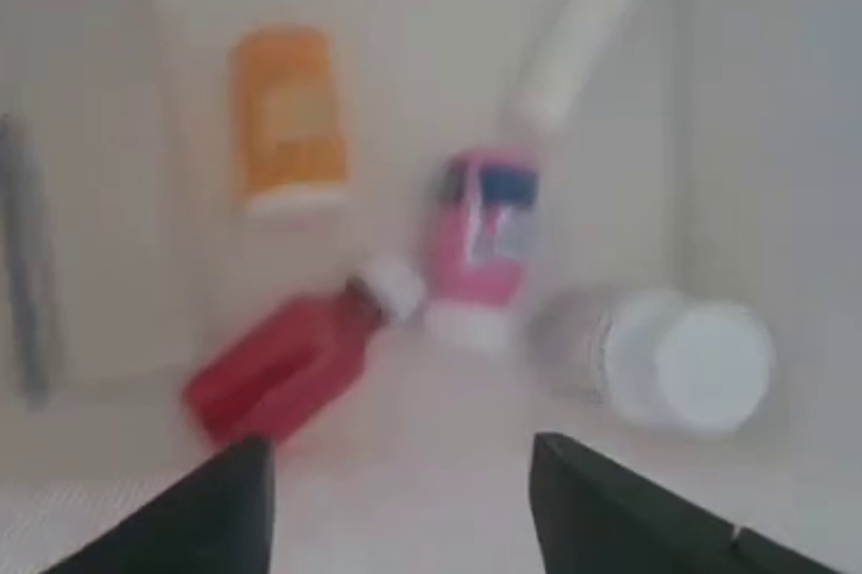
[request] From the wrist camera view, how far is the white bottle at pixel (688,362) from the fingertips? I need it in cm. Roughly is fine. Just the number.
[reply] 18
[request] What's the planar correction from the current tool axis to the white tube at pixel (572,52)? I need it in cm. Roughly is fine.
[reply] right 9, up 6
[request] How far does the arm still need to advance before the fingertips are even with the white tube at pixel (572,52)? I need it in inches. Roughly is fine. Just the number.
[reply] 9
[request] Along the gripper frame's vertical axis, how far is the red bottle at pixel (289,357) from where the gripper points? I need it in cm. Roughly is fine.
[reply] down 5
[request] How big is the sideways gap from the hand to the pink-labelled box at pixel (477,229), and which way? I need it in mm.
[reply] right 48
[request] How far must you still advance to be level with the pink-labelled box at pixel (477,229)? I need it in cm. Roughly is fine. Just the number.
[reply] 19
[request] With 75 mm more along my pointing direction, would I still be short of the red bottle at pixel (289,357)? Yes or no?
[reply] yes
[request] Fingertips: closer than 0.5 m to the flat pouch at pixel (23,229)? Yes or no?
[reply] yes
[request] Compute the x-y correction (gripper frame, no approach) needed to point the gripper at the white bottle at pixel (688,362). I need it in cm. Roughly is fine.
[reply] right 11, down 4
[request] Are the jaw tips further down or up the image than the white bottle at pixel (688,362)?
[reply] down
